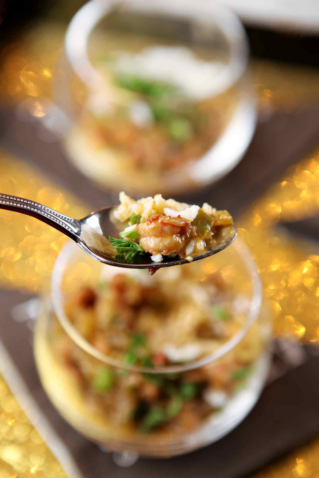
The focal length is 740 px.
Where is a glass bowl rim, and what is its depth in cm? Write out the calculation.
Pixel: (165, 369)
Edges: (55, 313), (257, 316)
Size in the image = sqrt((257 - 55)**2 + (316 - 313)**2) = 202 px
Actual size ~ 7.9 cm
Distance = focal length * actual size / size in the image = 740 * 7.9 / 202 = 28.9 cm
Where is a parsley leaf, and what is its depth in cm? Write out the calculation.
Pixel: (125, 249)
Edges: (108, 240), (143, 255)
Size in the image = sqrt((143 - 108)**2 + (255 - 240)**2) = 38 px
Actual size ~ 1.3 cm
Distance = focal length * actual size / size in the image = 740 * 1.3 / 38 = 25.3 cm
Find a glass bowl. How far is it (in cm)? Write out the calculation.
Pixel: (187, 419)
Edges: (37, 368), (269, 356)
Size in the image = sqrt((269 - 37)**2 + (368 - 356)**2) = 232 px
Actual size ~ 9.1 cm
Distance = focal length * actual size / size in the image = 740 * 9.1 / 232 = 29.0 cm
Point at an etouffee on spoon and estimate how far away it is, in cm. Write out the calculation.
Pixel: (167, 228)
Edges: (108, 238), (233, 227)
Size in the image = sqrt((233 - 108)**2 + (238 - 227)**2) = 125 px
Actual size ~ 4.2 cm
Distance = focal length * actual size / size in the image = 740 * 4.2 / 125 = 24.9 cm
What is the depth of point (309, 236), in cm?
36.2
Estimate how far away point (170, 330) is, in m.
0.290
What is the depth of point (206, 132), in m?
0.405
